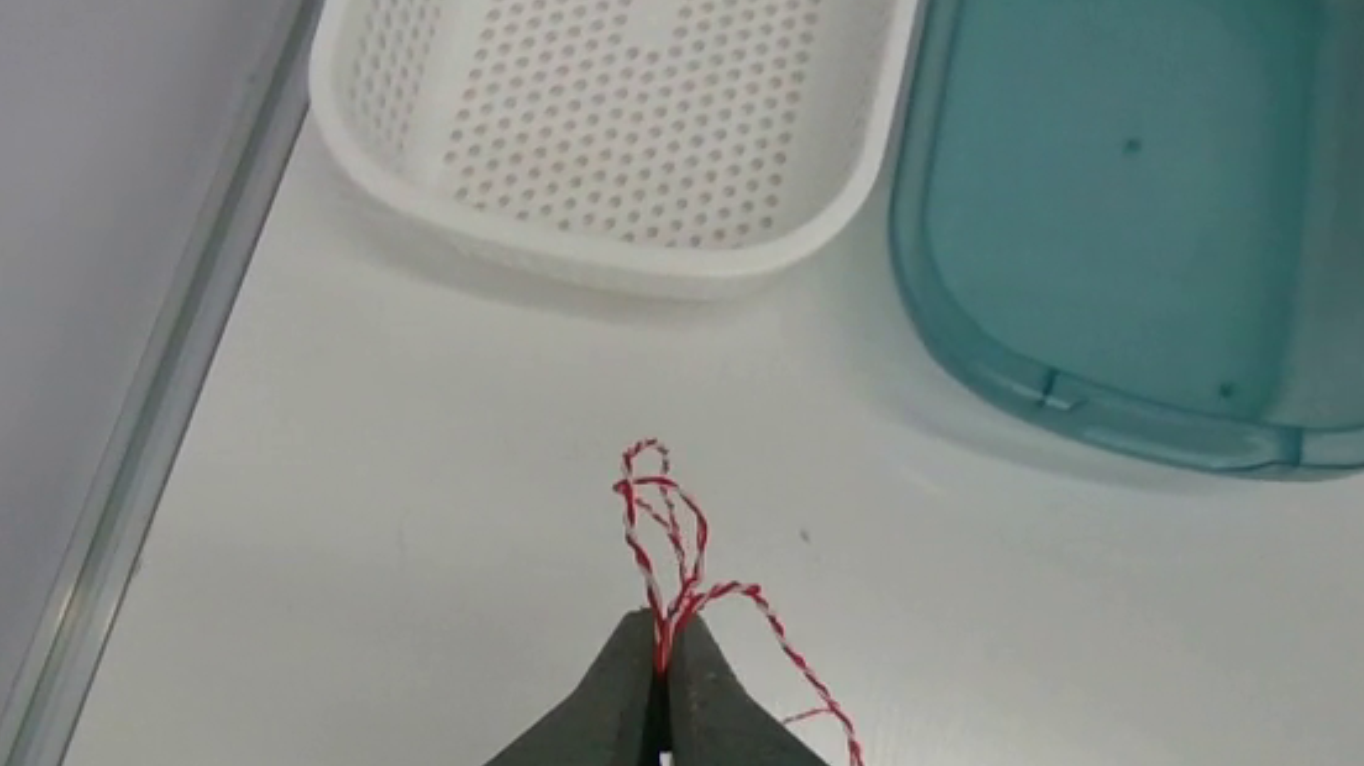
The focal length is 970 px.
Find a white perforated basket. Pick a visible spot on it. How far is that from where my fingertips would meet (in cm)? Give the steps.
Where the fingertips would meet: pixel (662, 631), depth ≈ 14.9 cm
White perforated basket: pixel (636, 102), depth ≈ 48.5 cm
Forward = object depth - fingertip depth = 48.5 - 14.9 = 33.6 cm
Right of the fingertips ≈ -1.7 cm
Down from the fingertips ≈ -22.6 cm
Straight-line distance = √(forward² + right² + down²) = √(33.6² + (-1.7)² + (-22.6)²) = 40.5 cm
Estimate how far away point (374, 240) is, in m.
0.472
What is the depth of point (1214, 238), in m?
0.481
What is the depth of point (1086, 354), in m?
0.467
